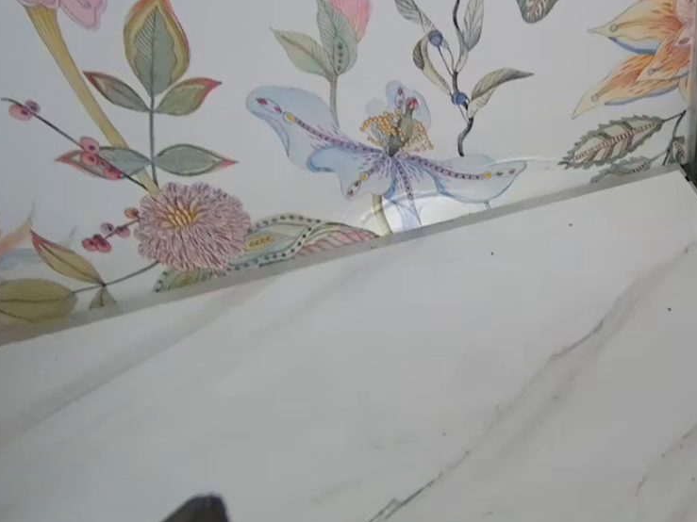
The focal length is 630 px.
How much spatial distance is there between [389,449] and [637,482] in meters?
0.156

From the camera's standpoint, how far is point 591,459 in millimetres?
377

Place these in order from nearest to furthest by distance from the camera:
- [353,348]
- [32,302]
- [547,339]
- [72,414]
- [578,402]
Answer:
1. [578,402]
2. [547,339]
3. [353,348]
4. [72,414]
5. [32,302]

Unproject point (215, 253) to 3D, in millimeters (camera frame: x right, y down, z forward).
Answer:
(-108, -10, 622)

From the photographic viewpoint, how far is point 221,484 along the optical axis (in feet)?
1.496

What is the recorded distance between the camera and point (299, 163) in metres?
0.569

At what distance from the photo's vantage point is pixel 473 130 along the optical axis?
54.8 cm

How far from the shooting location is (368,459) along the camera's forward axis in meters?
0.431

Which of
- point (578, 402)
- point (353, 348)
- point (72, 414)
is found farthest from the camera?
point (72, 414)

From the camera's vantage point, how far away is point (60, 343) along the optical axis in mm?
595

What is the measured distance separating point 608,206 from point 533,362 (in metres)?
0.165

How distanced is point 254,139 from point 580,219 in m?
0.278

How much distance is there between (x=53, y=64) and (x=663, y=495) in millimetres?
489

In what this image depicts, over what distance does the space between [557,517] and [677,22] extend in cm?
37.8

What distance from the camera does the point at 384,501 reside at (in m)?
0.408

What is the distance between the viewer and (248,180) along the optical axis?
57.8cm

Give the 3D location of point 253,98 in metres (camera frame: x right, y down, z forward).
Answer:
(-0.069, -0.122, 0.530)

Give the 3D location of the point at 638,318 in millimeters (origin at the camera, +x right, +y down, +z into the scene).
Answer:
(209, 41, 429)

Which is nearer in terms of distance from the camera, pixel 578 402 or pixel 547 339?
pixel 578 402

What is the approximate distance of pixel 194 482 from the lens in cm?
46.3

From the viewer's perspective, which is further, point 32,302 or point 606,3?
point 32,302

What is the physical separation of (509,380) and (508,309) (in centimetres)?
6.0
